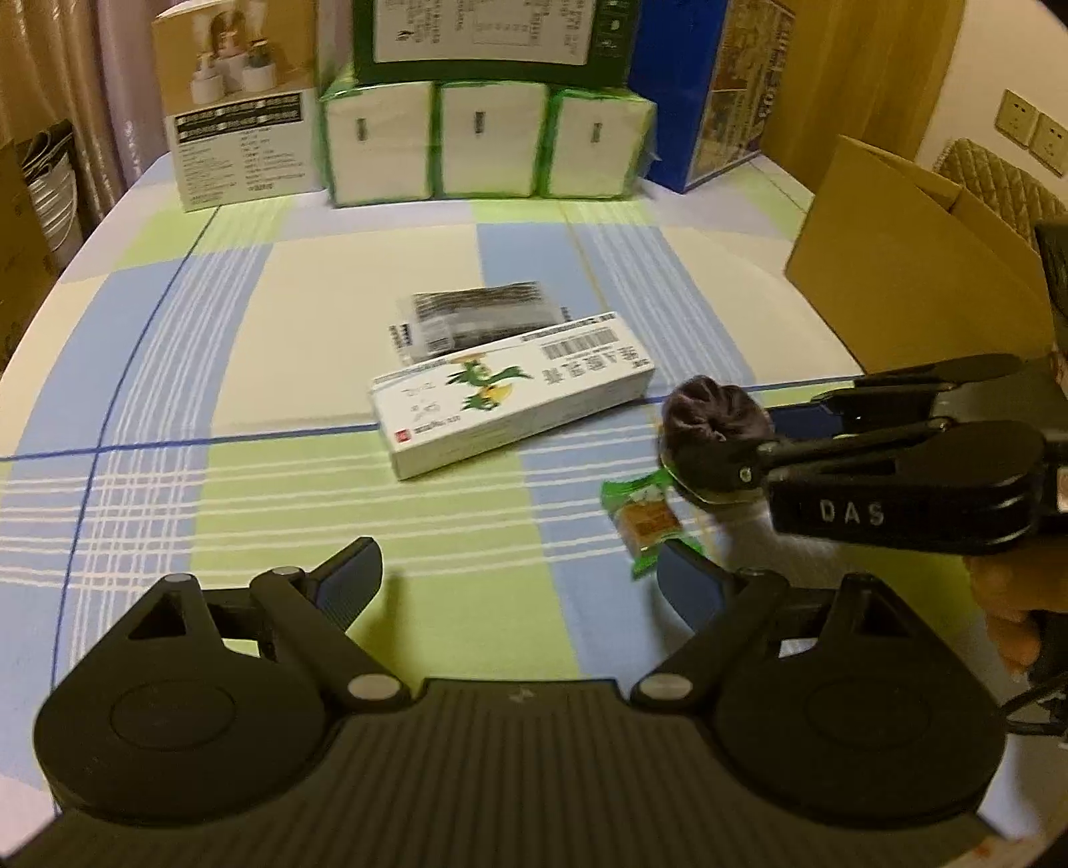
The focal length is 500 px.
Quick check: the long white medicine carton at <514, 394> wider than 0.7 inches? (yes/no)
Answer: yes
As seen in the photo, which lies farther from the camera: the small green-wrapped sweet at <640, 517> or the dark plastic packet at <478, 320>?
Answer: the dark plastic packet
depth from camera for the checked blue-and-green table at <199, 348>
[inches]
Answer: about 9.5 inches
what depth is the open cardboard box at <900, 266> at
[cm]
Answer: about 23.7 centimetres
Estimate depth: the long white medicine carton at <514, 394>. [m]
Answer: about 0.209 metres
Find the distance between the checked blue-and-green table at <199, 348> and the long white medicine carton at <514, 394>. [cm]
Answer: about 18.6 centimetres
